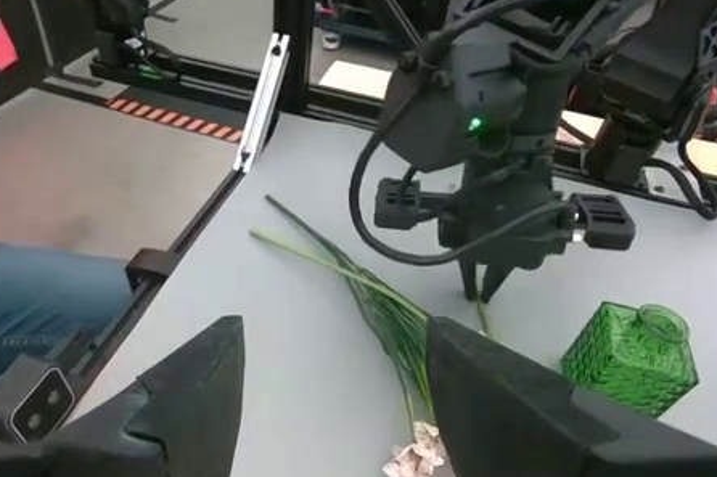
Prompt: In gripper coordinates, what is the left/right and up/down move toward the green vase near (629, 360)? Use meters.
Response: 0.206 m right; 0.126 m down

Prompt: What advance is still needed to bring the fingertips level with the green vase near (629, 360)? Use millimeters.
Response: 185 mm

